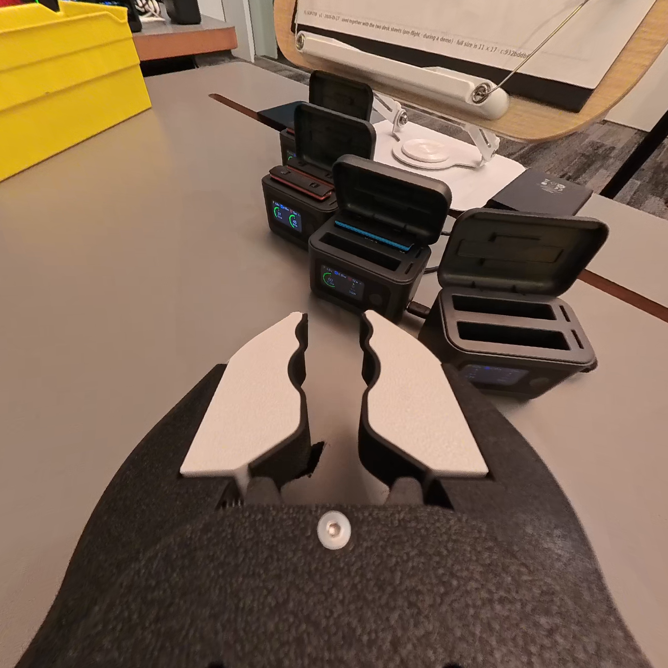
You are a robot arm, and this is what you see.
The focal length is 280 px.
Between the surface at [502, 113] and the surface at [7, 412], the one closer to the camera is the surface at [7, 412].
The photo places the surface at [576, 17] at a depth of 170 mm.
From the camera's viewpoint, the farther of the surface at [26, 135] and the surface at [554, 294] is the surface at [26, 135].
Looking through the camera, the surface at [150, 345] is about 192 mm away.
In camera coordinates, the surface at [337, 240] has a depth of 193 mm.
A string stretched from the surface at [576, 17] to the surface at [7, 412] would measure 412 mm.
